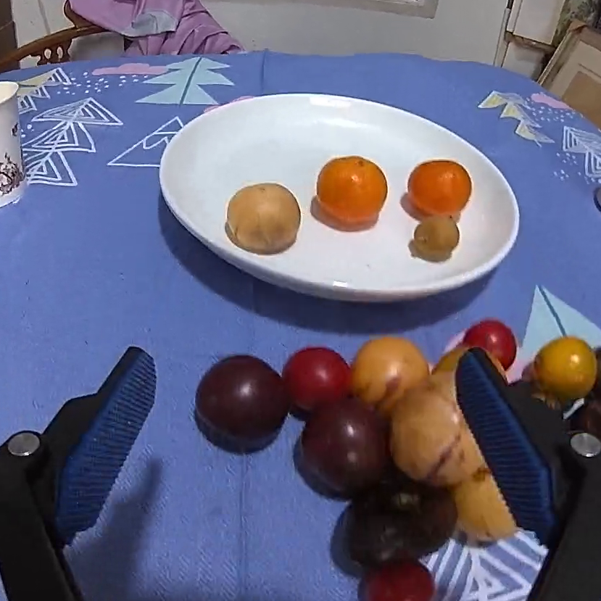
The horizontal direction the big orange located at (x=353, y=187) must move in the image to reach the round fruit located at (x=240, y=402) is left.
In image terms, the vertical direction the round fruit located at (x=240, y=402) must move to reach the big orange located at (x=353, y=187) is up.
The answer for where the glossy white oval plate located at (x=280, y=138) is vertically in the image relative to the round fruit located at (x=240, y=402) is up.
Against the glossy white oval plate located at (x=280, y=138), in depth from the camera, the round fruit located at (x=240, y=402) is closer.
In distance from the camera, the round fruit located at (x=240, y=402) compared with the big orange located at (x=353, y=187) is closer.
